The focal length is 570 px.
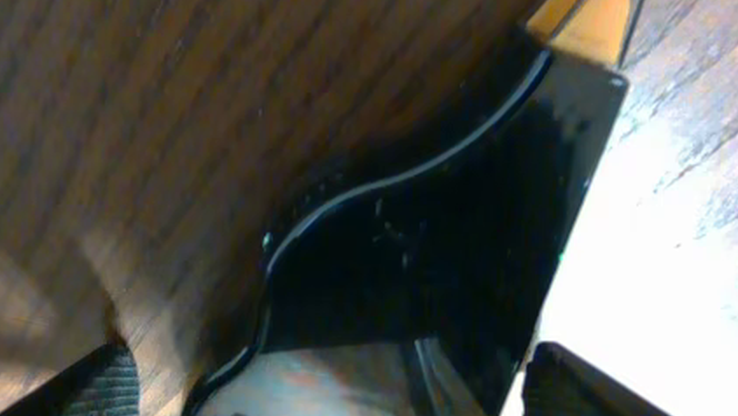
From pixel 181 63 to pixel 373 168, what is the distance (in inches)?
1.10

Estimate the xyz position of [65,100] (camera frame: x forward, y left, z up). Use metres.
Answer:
(0.071, 0.040, 0.014)

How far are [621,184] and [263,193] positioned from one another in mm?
52

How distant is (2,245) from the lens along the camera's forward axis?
0.265ft

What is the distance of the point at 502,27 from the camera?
0.235 ft

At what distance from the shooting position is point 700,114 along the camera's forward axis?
81 mm

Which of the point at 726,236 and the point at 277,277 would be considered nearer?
the point at 277,277

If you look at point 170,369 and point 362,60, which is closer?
point 362,60

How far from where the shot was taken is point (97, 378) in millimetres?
82

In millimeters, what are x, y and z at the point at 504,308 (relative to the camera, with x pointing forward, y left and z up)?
(73, -17, -12)

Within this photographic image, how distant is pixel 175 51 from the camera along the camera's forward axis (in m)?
0.069

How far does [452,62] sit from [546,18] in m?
0.013

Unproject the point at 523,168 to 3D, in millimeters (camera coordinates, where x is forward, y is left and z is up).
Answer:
(66, -17, 5)

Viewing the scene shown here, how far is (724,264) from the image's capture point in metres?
0.095

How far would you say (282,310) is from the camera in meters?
0.071

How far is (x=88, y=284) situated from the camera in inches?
3.38

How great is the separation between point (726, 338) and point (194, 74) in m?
0.099

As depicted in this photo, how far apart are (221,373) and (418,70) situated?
0.159 ft

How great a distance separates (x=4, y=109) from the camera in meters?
0.070

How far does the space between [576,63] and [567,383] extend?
0.144ft
